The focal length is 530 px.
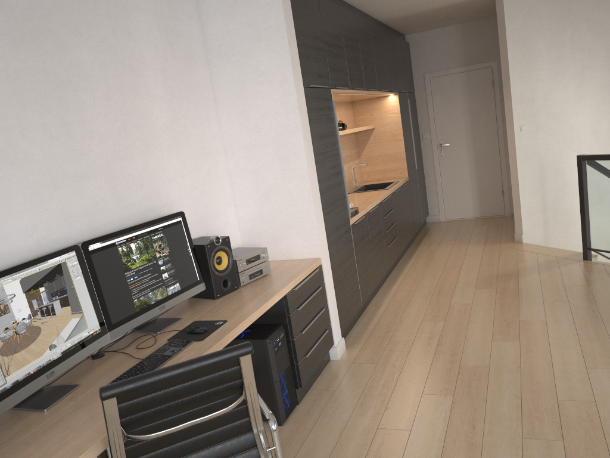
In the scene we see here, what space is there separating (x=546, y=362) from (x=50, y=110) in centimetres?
307

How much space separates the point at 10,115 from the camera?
7.07 feet

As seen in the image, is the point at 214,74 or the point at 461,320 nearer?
the point at 214,74

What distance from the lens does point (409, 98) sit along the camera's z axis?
7132 millimetres

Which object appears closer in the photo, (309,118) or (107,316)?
(107,316)

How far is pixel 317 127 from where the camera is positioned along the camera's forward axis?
3744 millimetres

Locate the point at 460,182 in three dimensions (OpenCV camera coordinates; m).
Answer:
(2.25, -0.67, 7.62)

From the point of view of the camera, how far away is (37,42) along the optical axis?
2.31 meters

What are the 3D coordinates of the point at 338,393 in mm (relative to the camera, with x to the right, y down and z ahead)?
(208, 1018, 3265)

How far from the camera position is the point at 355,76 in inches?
188

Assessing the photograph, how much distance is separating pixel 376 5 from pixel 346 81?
120cm

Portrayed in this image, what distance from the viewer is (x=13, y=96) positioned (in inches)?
85.8

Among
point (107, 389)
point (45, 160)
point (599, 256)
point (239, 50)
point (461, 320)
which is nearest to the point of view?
point (107, 389)

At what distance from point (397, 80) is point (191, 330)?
16.0ft

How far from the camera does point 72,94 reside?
2470mm

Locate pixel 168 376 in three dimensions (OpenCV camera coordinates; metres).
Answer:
(-0.40, 0.43, 1.55)

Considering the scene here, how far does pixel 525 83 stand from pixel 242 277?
13.7ft

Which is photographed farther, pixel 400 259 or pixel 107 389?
pixel 400 259

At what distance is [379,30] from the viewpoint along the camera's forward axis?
5.77 metres

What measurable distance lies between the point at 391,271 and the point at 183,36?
3.30 metres

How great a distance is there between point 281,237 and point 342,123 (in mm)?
2429

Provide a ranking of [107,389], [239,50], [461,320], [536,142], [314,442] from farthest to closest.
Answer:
[536,142], [461,320], [239,50], [314,442], [107,389]

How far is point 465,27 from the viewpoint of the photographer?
7137 millimetres
